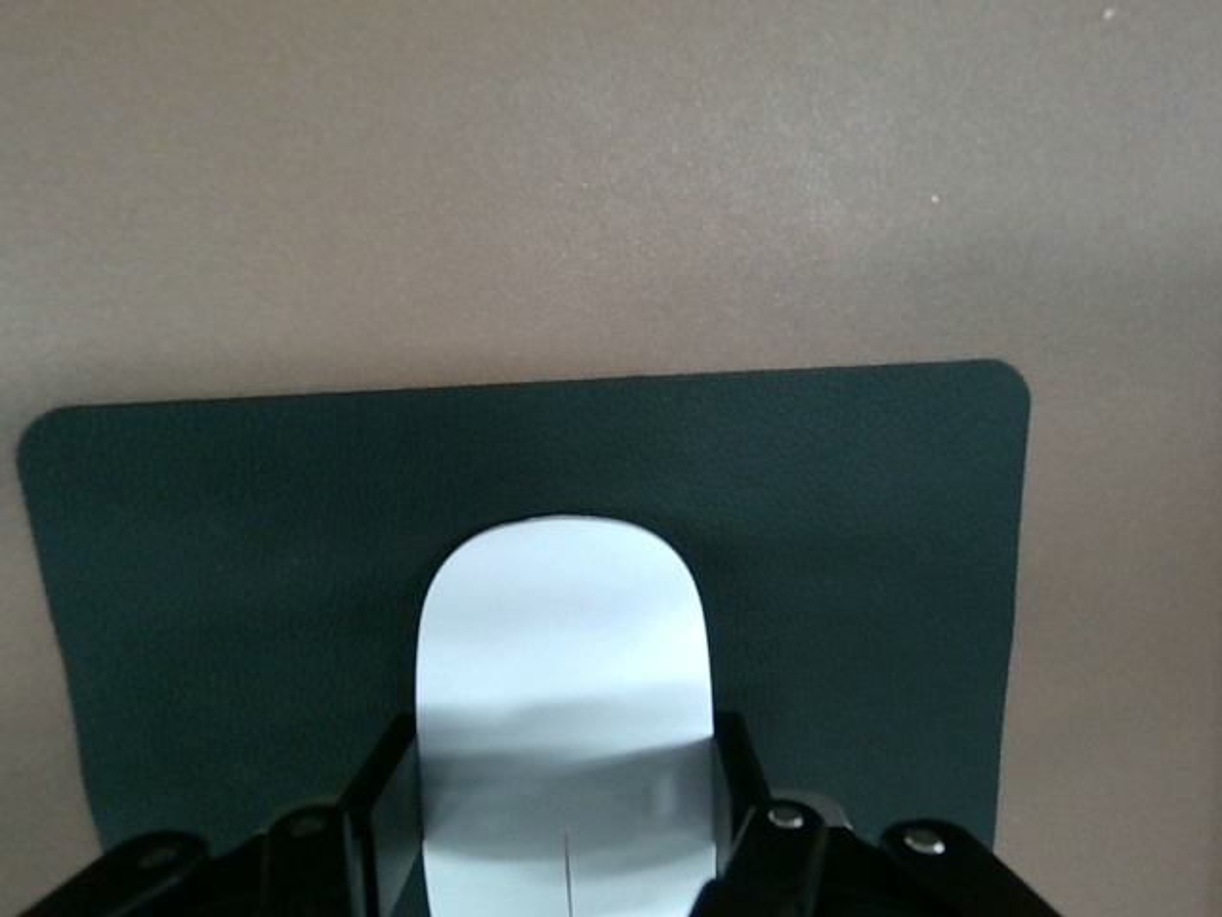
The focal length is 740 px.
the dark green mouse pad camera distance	0.147 m.
